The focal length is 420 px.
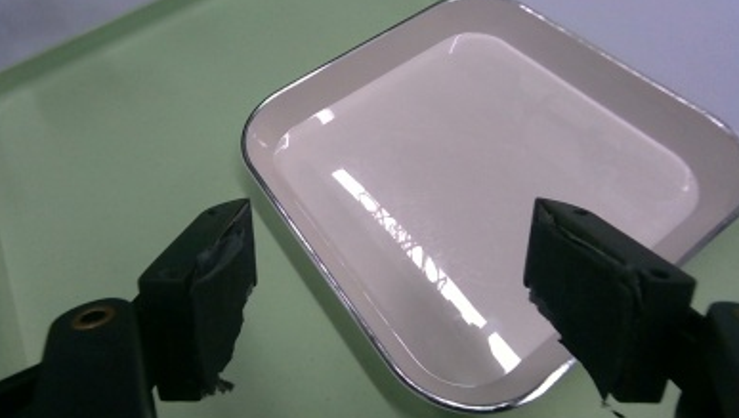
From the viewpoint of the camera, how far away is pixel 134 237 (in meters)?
0.176

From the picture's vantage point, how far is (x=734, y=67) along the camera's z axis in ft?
0.646

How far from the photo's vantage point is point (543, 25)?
196mm

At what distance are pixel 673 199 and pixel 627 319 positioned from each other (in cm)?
12.4

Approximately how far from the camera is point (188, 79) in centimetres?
22.3

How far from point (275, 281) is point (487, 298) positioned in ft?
0.261

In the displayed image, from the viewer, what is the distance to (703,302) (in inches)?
5.65

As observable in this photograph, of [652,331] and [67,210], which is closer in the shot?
[652,331]

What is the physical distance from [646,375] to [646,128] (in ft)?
0.464

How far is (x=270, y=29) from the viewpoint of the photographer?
0.239 m

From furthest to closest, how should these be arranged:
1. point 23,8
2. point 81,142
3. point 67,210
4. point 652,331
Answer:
1. point 23,8
2. point 81,142
3. point 67,210
4. point 652,331

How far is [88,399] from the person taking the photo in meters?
0.049

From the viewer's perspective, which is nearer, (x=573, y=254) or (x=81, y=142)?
(x=573, y=254)

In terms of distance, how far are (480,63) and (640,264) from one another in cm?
16.2

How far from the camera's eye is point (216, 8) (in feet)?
0.831

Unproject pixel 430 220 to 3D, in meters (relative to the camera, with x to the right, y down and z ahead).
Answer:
(0.024, 0.005, 0.168)

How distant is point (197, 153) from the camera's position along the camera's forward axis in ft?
0.645

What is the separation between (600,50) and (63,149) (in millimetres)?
260

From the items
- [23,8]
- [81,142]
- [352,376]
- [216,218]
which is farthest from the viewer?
[23,8]

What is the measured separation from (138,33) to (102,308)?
23.7cm

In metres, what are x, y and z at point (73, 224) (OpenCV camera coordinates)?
(-0.133, 0.007, 0.181)

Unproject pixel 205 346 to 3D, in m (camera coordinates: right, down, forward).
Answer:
(-0.027, 0.023, 0.069)

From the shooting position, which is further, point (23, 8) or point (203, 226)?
point (23, 8)
